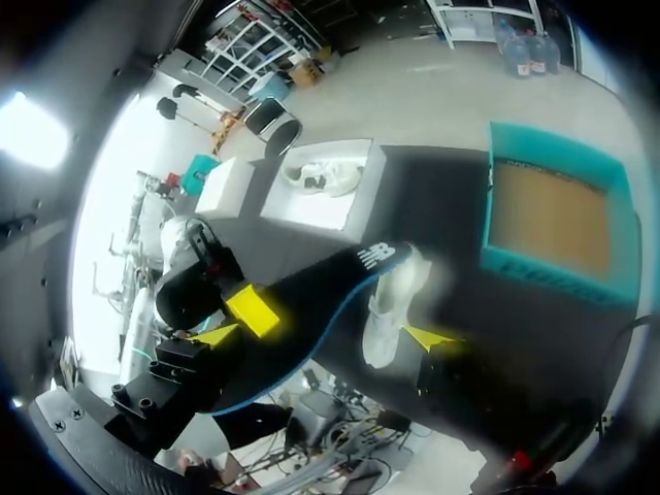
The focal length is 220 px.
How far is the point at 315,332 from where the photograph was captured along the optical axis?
0.144 metres

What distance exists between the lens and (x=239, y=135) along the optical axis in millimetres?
3531

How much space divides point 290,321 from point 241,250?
89.6 cm

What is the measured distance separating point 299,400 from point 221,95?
5.029 metres

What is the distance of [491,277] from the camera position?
0.370m

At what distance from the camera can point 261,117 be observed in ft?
4.557

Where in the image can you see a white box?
[330, 213]

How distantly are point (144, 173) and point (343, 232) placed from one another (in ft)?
4.977

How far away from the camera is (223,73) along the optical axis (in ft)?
9.910

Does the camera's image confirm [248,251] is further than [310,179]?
Yes

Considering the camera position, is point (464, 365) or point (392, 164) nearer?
point (464, 365)

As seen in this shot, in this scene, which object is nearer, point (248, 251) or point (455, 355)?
point (455, 355)

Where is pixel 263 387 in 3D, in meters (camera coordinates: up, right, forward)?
(-0.085, -0.037, 0.111)

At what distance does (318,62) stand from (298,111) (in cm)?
89.2

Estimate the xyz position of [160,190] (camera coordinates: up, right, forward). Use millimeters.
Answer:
(430, -1197, 1232)

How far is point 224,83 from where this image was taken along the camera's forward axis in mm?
3198

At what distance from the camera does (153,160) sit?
9.364 feet

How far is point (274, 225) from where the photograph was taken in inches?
33.89
